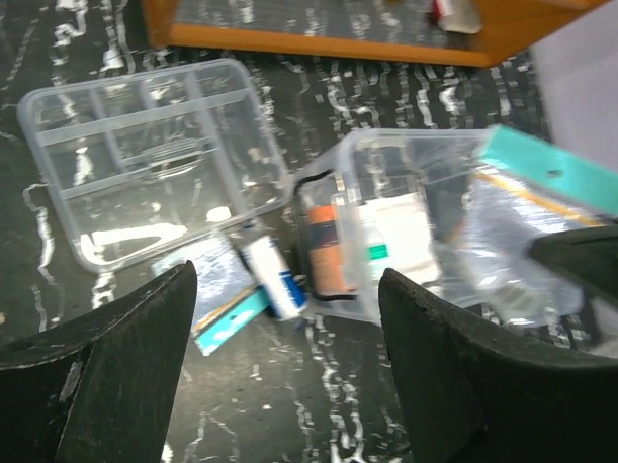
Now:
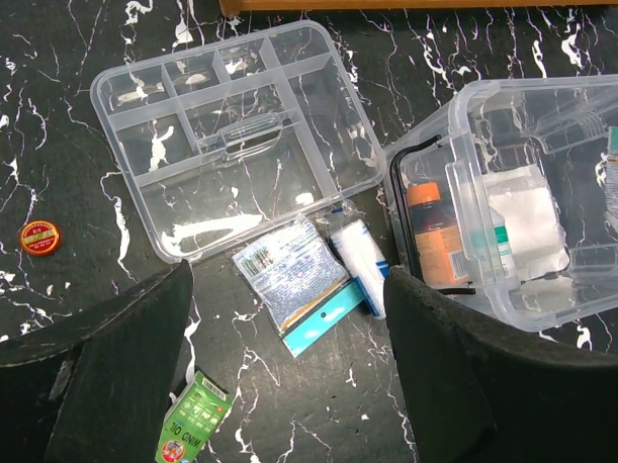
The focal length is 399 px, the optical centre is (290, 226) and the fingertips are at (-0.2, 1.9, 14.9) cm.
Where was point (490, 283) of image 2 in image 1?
[363, 291]
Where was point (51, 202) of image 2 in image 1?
out of view
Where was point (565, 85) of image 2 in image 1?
[432, 135]
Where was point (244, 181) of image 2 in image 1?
[165, 198]
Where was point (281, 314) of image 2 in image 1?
[195, 317]
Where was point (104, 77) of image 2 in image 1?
[34, 96]
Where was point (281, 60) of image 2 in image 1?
[204, 90]
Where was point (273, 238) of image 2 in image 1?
[190, 249]
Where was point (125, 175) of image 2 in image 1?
[50, 188]
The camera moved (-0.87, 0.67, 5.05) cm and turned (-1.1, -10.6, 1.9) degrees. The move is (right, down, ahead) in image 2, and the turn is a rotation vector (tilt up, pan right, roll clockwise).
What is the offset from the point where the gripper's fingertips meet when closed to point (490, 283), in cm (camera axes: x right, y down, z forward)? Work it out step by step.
Match in image 1: (363, 291)
Lens distortion: small
Without the rotation = (363, 291) rotated by (1.1, 10.6, -1.9) degrees = (445, 283)
Parallax in x = 445 - 490 = -45 px
Pixels from centre = 445 - 290 = 155 px
Depth = (focal length * move right - pixels from centre * move ahead) / parallax = (399 * (-0.87) - 155 * 5.05) / (-45) = (-347.13 - 782.75) / (-45) = -1129.88 / (-45) = 25.1 cm
Right of the camera ≈ 12.7 cm
Down from the camera ≈ 3.7 cm
From the fingertips = (right, down, depth) - fingertips = (12.7, 3.7, 25.1) - (-0.2, 1.9, 14.9) = (12.9, 1.8, 10.2) cm
Is that point where the fingertips would close? no
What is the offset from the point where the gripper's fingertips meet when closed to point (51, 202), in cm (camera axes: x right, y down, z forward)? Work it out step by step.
Match in image 1: out of view, so can't triangulate
Depth by eye ≈ 29.0 cm
Right of the camera ≈ -17.6 cm
Down from the camera ≈ -1.7 cm
From the fingertips = (right, down, depth) - fingertips = (-17.6, -1.7, 29.0) - (-0.2, 1.9, 14.9) = (-17.4, -3.6, 14.1) cm
Is that point where the fingertips would close? no
